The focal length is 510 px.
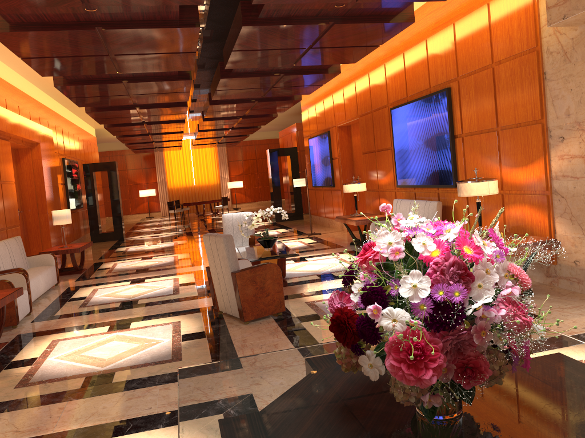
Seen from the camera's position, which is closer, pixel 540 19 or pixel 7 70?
pixel 540 19

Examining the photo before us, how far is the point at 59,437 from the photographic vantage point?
3212 mm

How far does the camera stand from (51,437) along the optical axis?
3.22 meters

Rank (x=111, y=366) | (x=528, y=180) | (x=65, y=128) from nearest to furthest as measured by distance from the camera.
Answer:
1. (x=111, y=366)
2. (x=528, y=180)
3. (x=65, y=128)

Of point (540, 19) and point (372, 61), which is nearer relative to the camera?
point (540, 19)

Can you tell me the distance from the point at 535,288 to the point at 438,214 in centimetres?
208

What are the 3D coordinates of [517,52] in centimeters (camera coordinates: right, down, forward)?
(261, -170, 586)

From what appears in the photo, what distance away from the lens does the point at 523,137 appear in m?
5.91

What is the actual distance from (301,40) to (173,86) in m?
3.21

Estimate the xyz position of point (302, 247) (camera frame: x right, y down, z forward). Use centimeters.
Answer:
(21, 103, 1060)

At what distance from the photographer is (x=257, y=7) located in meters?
5.84

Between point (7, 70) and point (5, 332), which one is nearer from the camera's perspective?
point (5, 332)

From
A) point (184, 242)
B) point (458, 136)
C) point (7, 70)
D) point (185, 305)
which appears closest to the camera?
point (185, 305)

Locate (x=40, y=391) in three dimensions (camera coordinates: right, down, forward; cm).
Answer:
(-200, 153, 400)

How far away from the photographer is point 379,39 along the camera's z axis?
6.98m

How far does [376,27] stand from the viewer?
6374mm

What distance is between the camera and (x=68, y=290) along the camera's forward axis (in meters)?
8.21

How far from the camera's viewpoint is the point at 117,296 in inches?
291

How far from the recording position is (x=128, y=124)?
45.3 ft

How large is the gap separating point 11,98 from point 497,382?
1069 cm

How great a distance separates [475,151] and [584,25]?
2230mm

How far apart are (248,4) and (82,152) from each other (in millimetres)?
12940

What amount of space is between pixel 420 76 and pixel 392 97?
1.13 metres
